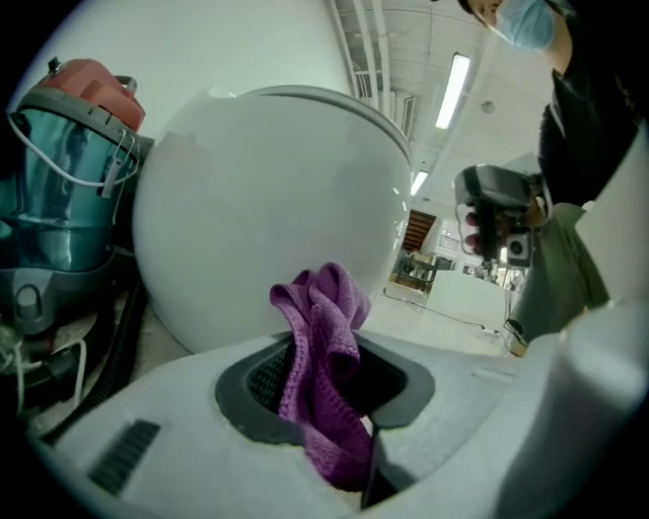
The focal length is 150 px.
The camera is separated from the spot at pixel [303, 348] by 8.4 centimetres.
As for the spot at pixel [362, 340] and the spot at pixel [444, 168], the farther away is the spot at pixel [444, 168].
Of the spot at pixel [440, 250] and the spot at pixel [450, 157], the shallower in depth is the spot at pixel [450, 157].
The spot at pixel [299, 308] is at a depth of 10.2 centimetres.
